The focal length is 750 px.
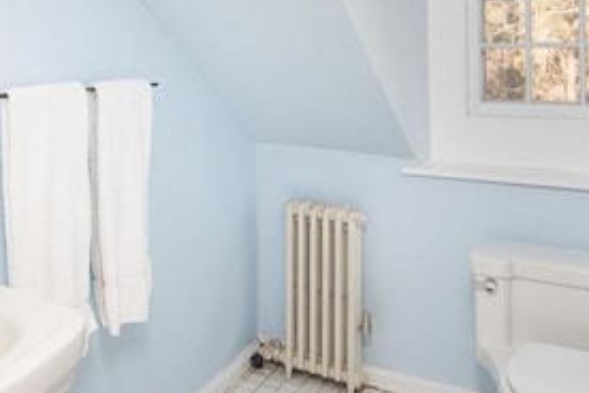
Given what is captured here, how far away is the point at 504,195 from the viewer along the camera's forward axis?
258cm

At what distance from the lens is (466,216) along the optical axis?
8.63 feet

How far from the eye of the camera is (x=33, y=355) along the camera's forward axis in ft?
3.24

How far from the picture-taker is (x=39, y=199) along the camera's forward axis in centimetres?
159

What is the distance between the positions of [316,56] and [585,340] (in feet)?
3.63

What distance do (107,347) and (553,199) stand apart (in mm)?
1461

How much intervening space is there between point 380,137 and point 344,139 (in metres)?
0.14

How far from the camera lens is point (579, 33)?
8.75ft

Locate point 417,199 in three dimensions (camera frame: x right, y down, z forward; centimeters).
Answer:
(41, 1, 269)

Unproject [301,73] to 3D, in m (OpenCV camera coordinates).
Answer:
(0.01, -0.37, 2.29)

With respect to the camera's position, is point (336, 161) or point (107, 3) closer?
point (107, 3)

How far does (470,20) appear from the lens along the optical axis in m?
2.73

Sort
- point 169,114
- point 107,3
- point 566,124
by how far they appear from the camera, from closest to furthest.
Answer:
1. point 107,3
2. point 169,114
3. point 566,124

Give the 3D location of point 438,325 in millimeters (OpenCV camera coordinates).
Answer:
(490, 453, 2717)

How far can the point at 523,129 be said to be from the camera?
8.89 ft

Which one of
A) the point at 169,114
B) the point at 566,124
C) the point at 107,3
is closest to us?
the point at 107,3

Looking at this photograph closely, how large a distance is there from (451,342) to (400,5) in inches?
45.6

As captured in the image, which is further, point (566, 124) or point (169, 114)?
point (566, 124)

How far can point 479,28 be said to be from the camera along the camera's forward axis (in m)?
2.75

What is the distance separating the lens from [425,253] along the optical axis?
2.70 meters

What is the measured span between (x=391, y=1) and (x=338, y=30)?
36 cm

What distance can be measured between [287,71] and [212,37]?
258 millimetres

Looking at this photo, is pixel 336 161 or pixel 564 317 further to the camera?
pixel 336 161
